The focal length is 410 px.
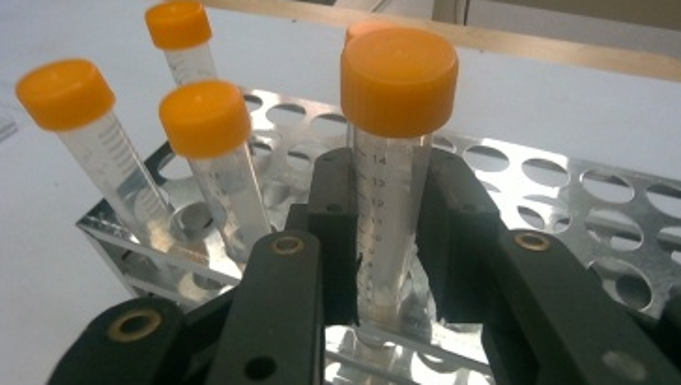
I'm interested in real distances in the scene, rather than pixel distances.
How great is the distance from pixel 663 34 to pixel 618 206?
2.416 meters

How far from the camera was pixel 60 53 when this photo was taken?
39.9cm

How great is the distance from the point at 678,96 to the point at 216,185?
1.279 feet

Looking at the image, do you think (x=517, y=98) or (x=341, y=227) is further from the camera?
(x=517, y=98)

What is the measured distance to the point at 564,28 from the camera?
1.968m

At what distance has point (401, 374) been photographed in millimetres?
124

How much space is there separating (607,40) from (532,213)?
2.232 meters

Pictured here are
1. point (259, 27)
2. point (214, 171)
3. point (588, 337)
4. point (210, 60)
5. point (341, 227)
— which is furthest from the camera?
point (259, 27)

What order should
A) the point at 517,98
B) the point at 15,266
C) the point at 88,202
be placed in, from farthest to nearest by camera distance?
1. the point at 517,98
2. the point at 88,202
3. the point at 15,266

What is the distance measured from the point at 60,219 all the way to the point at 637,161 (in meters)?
0.373

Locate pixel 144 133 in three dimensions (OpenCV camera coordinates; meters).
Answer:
(-0.145, -0.044, 0.307)

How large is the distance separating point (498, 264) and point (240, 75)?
33.5cm

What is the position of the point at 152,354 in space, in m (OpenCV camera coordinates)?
(-0.024, 0.021, 0.053)

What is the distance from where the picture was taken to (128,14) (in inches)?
18.24

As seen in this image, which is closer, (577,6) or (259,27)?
(259,27)

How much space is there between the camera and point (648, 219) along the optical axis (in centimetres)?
14.1

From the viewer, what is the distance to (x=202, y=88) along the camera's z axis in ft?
0.343

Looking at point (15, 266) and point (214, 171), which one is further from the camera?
point (15, 266)

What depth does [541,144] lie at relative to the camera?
285mm

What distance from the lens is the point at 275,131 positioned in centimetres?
18.1

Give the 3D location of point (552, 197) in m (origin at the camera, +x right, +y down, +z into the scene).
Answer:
(0.080, 0.002, 0.149)

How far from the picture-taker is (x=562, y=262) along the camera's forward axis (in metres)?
0.067

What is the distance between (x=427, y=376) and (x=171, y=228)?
98 millimetres
